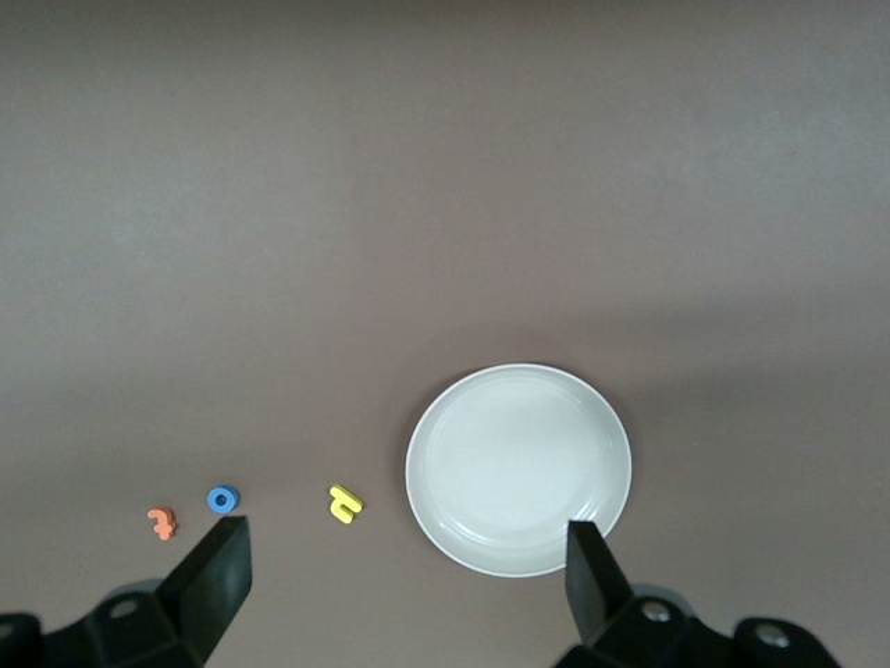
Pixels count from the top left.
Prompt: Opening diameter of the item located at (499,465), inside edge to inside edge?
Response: 18.7cm

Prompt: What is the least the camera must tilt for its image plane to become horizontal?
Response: 9°

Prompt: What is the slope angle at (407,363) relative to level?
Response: 0°

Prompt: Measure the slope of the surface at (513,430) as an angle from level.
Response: 1°

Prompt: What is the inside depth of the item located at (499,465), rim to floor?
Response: 1.8cm

